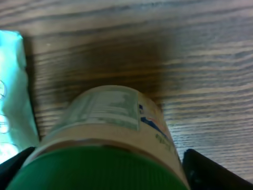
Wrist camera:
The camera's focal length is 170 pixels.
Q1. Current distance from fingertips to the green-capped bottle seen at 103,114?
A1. About 40 millimeters

